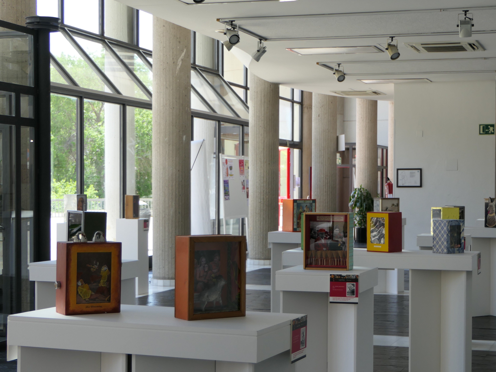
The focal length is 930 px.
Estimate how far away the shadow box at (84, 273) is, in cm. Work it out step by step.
Edges: (88, 242), (88, 314)
True size ≈ 28.3 cm
Apparent size = 314 − 242 = 72 px
Distance from the camera = focal length × true size ÷ apparent size = 930 × 28.3 ÷ 72 = 365.5 cm
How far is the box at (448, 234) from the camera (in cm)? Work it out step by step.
Edges: (448, 219), (448, 253)
True size ≈ 26.1 cm
Apparent size = 253 − 219 = 34 px
Distance from the camera = focal length × true size ÷ apparent size = 930 × 26.1 ÷ 34 = 713.9 cm
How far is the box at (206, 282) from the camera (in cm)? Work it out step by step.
Edges: (210, 234), (210, 318)
True size ≈ 30.5 cm
Apparent size = 318 − 234 = 84 px
Distance from the camera = focal length × true size ÷ apparent size = 930 × 30.5 ÷ 84 = 337.7 cm
